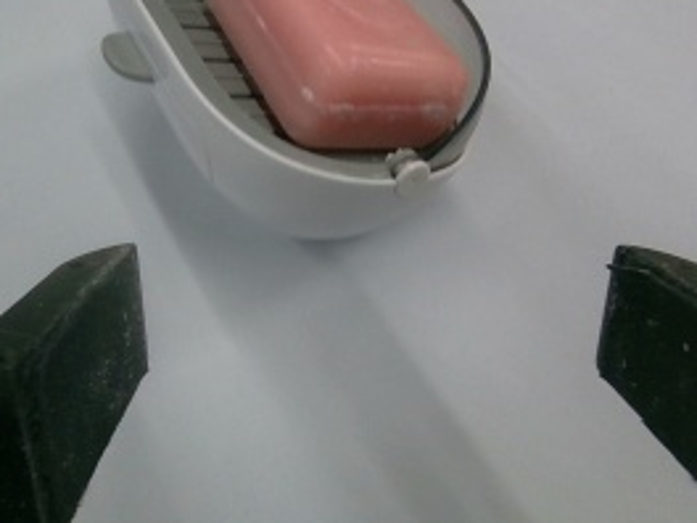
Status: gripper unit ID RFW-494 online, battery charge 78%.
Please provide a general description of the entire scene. A pink bar of soap rests in a white and grey soap dish on a plain, pale surface. Two dark gripper fingers extend into view from the left and right edges, with empty space between them.
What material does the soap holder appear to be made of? The soap holder appears to be made of plastic.
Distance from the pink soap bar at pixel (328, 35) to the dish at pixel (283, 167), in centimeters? 3.5 cm.
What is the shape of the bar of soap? A rounded rectangular block
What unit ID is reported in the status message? The reported unit ID is RFW-494.
